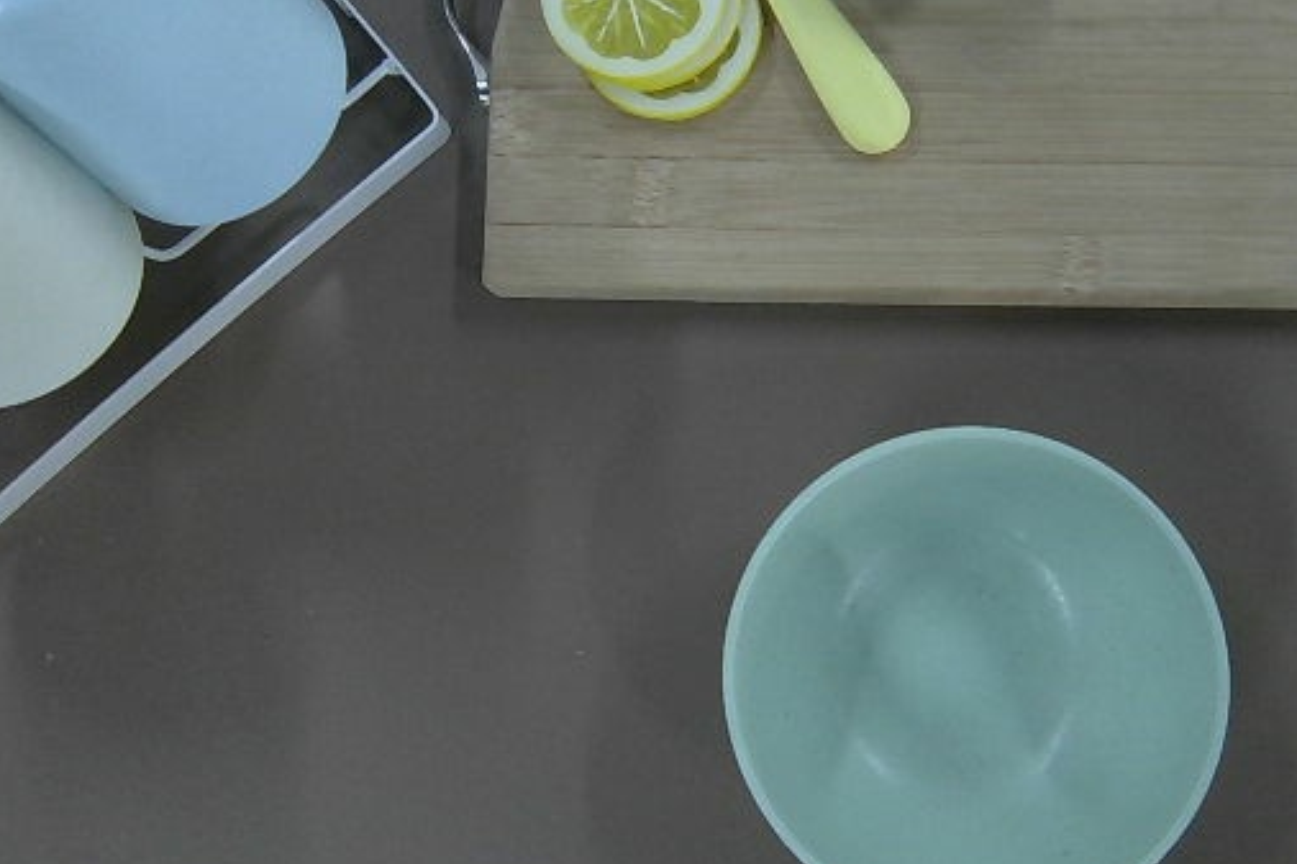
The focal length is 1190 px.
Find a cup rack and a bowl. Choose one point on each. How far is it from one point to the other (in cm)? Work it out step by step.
Cup rack: at (1, 457), depth ~ 39.9 cm
Bowl: at (975, 675), depth ~ 37.7 cm
Offset in the image plane ~ 32.9 cm
Depth offset = 39.9 - 37.7 = 2.2 cm
Total distance = sqrt(offset in the image plane**2 + depth offset**2) = sqrt(32.9**2 + 2.2**2) = 33.0 cm
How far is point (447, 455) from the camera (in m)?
0.394
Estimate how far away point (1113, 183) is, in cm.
37.6
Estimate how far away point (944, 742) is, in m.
0.375
